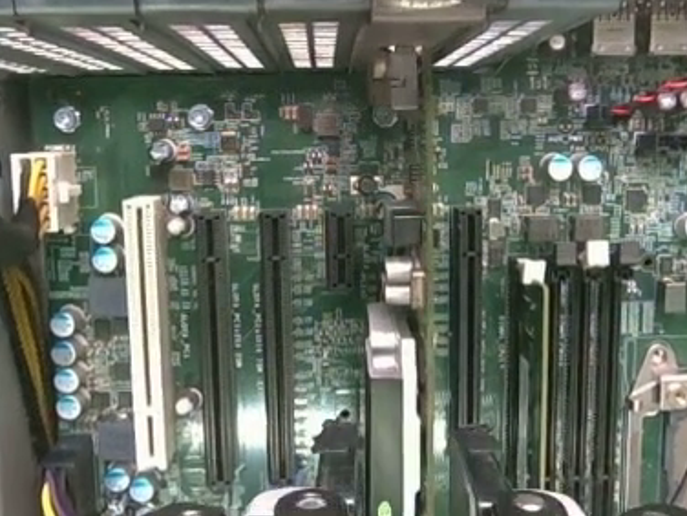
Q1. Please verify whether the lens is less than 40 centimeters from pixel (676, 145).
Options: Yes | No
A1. Yes

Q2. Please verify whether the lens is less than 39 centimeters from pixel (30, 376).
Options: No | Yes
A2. Yes

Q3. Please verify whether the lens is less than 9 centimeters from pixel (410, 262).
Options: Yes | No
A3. No

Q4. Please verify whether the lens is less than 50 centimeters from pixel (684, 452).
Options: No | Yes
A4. Yes

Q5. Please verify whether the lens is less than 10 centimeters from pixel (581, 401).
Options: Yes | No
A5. No

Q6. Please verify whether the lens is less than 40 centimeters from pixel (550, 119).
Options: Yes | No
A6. Yes

